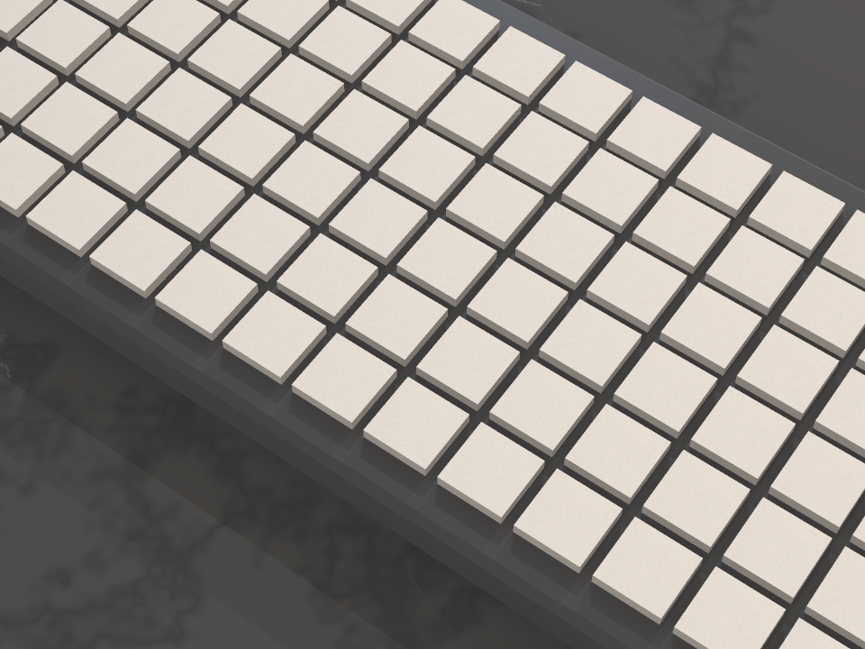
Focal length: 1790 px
Prompt: What distance is the spot at (374, 154) from the camera at?
1. 0.255 m 2. 0.672 m 3. 1.092 m 4. 0.414 m
Response: 4. 0.414 m

Prompt: distance camera the spot at (220, 5)
1. 0.440 m 2. 0.900 m
Response: 1. 0.440 m

Prompt: At what distance from the camera does the spot at (250, 153) appear?
1. 0.820 m 2. 0.414 m 3. 1.626 m 4. 0.209 m
Response: 2. 0.414 m

